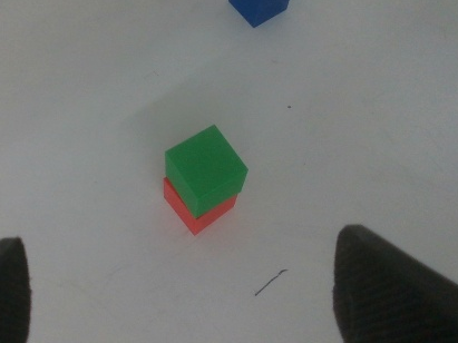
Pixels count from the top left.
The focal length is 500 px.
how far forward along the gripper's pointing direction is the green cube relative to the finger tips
Around 26.6 cm forward.
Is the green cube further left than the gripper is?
no
